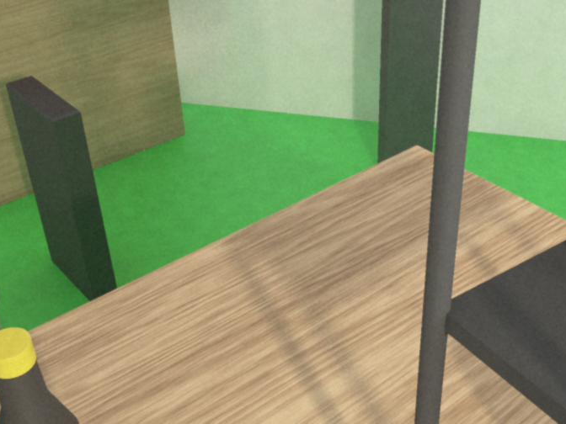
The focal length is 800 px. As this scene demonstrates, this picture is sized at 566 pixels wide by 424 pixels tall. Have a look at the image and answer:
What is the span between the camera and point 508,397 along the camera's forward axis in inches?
30.31

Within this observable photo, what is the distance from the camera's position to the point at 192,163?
278.9 centimetres

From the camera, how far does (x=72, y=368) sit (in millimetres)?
831

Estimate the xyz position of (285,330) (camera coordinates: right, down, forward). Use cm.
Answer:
(0.2, 12.7, 86.3)

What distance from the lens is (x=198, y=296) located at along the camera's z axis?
3.004ft

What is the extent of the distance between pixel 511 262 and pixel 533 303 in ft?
1.555

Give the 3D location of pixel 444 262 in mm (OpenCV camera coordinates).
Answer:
(92, 29, 455)

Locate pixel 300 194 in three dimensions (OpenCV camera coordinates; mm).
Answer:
(56, -56, 2597)

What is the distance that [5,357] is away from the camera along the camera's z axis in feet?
1.697

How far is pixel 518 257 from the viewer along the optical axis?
948 millimetres

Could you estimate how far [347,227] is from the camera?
3.327ft

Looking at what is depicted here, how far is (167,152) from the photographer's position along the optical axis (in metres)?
2.859

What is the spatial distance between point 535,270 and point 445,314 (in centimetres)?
7.5

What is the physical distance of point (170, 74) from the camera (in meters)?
2.805
